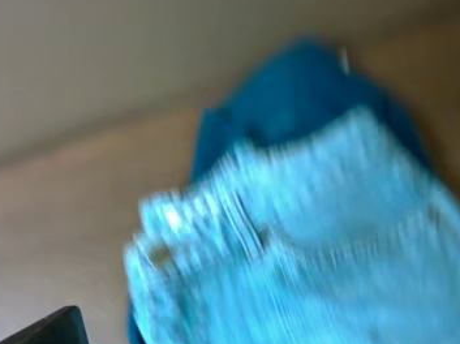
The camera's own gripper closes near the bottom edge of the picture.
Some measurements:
**Estimate the straight-line distance from the gripper tips to the dark blue cloth at (299, 91). (Unit: cm)**
The gap between the jaw tips and the dark blue cloth at (299, 91) is about 28 cm.

**How much space is there between your fingertips and the denim shorts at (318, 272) in cm?**
From the end effector fingertips to the denim shorts it is 20 cm.

